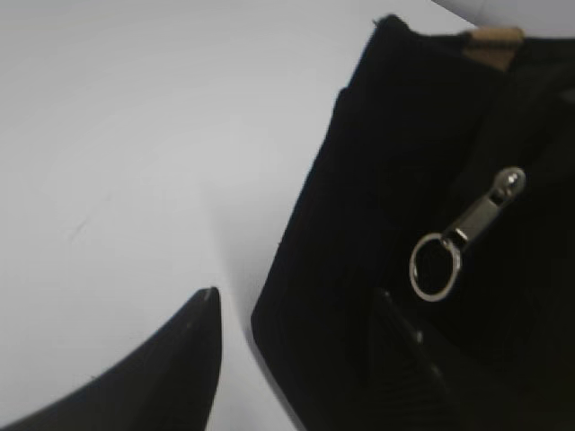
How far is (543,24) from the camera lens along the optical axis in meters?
0.704
